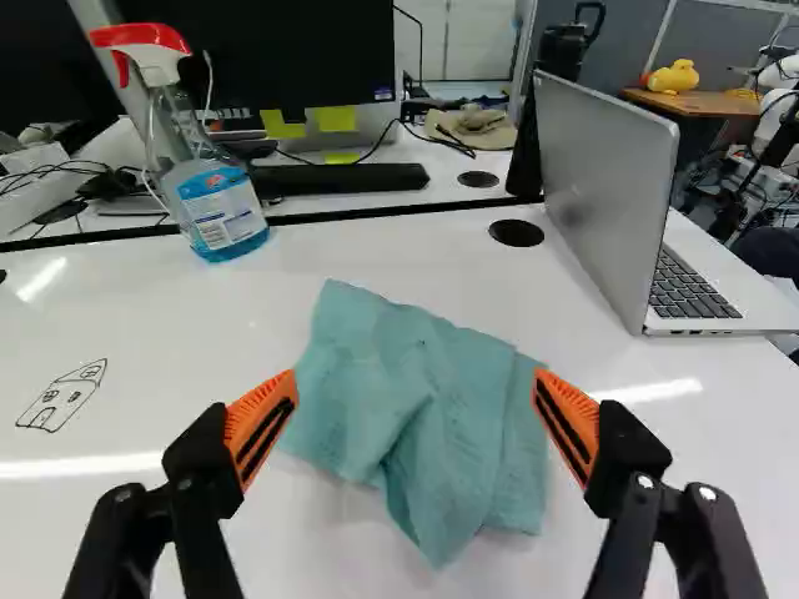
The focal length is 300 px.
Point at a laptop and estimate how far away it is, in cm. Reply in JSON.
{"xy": [669, 280], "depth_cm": 37.6}
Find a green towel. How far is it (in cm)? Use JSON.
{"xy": [415, 411], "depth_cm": 21.4}
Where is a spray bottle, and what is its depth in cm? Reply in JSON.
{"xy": [212, 200], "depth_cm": 38.8}
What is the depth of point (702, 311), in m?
0.336
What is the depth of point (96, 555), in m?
0.081
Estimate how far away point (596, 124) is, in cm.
27.9
